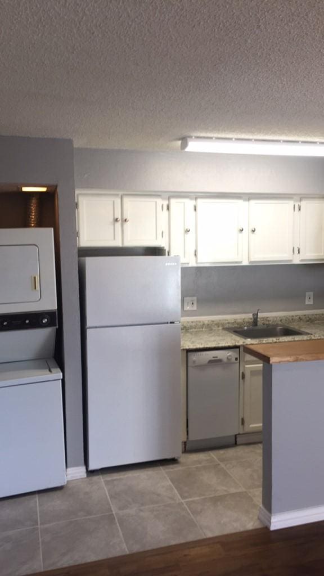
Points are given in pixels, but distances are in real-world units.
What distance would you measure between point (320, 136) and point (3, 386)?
260 cm

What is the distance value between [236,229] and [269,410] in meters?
1.63

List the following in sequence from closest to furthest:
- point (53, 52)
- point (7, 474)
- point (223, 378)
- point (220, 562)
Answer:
point (53, 52) < point (220, 562) < point (7, 474) < point (223, 378)

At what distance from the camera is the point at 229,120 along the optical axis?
2.70m

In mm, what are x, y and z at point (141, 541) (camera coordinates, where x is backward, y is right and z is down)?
(-2543, -111, 1365)

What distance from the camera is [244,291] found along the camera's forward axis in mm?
4215

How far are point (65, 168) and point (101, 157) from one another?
1.41ft

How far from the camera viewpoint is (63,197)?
3.11 metres

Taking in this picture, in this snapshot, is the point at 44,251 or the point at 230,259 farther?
the point at 230,259

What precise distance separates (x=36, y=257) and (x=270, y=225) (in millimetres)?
1911

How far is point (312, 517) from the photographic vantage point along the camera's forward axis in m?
2.70

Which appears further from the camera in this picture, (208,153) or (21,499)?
(208,153)

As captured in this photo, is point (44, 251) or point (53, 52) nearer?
point (53, 52)

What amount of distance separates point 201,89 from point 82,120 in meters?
0.78

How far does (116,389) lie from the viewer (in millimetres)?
3262

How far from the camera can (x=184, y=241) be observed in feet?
12.0

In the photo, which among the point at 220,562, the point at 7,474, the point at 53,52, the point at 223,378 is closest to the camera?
the point at 53,52

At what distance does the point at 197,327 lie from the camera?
4.07 m

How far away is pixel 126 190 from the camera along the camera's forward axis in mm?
3486

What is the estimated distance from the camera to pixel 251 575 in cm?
227

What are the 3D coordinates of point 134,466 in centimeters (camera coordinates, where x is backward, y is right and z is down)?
(-342, -20, 129)

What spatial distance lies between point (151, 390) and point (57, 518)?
39.5 inches

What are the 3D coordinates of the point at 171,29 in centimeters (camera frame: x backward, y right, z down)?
(-158, 3, -86)
